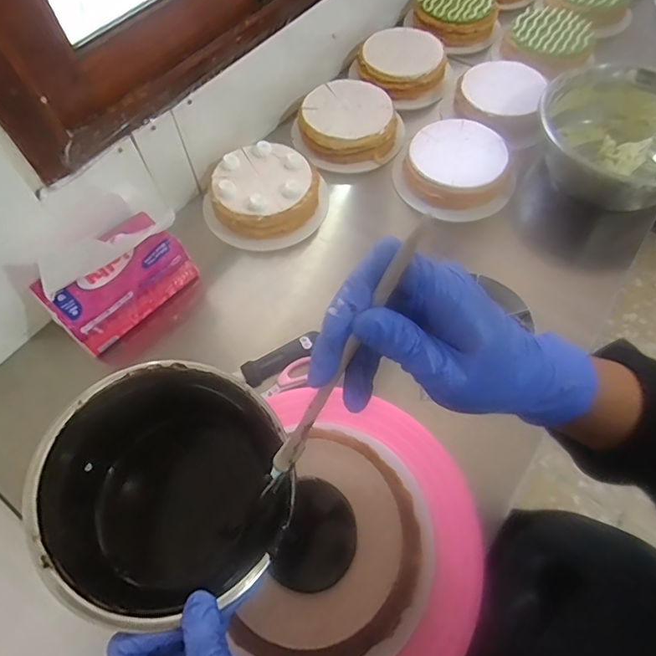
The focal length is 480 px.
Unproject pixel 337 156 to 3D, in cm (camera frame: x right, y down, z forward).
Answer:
(1.8, -30.6, 83.7)

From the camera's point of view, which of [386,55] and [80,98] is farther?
[386,55]

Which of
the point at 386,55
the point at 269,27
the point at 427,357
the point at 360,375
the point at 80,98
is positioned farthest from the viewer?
the point at 386,55

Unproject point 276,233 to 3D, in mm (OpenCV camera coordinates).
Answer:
(-81, -154, 764)

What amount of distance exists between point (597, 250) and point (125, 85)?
78.0cm

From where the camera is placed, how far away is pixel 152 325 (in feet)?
2.406

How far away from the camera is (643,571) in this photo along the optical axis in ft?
1.240

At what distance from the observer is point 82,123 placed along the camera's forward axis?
1.994 ft

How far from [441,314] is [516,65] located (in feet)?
2.853

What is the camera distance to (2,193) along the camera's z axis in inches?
22.84

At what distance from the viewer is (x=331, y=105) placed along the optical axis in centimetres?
85.5

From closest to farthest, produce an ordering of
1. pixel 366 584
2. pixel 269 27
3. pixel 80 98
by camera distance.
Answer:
1. pixel 366 584
2. pixel 80 98
3. pixel 269 27

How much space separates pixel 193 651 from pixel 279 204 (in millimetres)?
606

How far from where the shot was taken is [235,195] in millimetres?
760

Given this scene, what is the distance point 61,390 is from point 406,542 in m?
0.522

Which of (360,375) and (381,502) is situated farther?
(381,502)

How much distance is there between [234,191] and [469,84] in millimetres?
513

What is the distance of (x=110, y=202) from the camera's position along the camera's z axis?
0.723m

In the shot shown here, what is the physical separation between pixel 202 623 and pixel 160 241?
1.758 ft

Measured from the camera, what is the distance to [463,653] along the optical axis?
0.398 m

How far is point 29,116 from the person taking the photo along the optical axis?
0.552 metres

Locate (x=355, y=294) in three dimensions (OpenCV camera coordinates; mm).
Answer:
(12, -15, 207)

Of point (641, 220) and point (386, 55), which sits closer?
point (641, 220)
